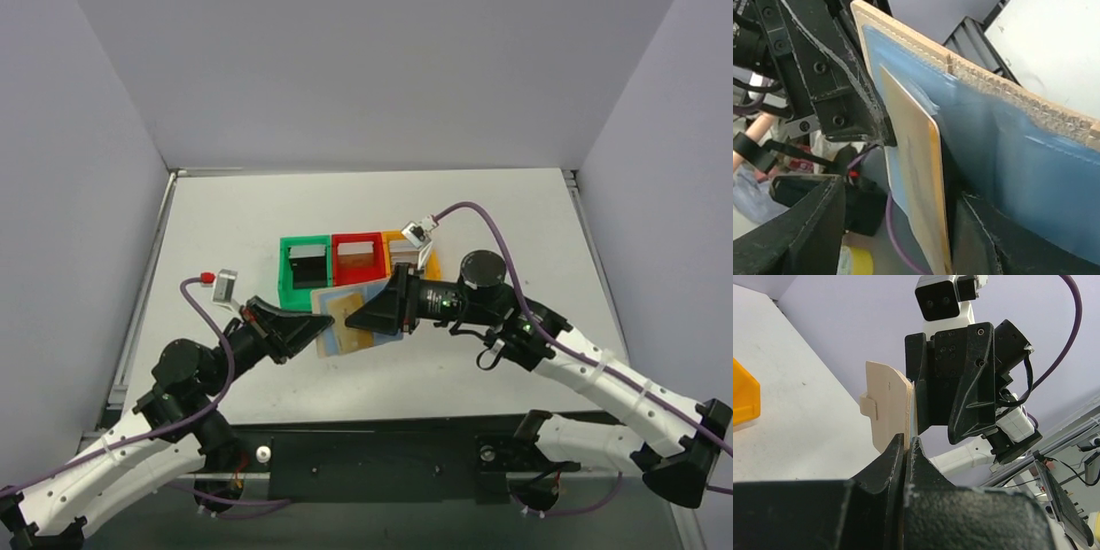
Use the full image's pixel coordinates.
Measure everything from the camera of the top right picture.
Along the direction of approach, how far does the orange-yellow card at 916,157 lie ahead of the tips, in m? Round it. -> 0.01
